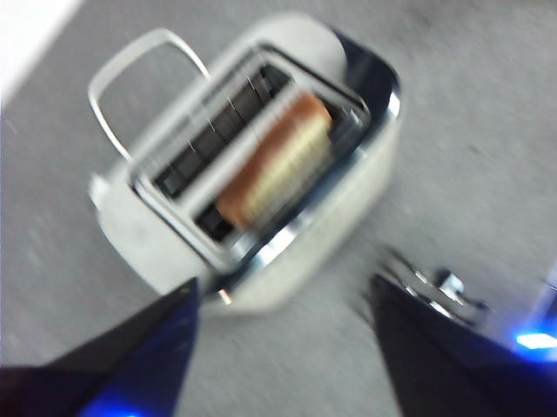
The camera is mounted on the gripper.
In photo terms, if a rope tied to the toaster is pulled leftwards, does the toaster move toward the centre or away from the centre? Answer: away from the centre
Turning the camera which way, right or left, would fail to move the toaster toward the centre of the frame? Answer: right
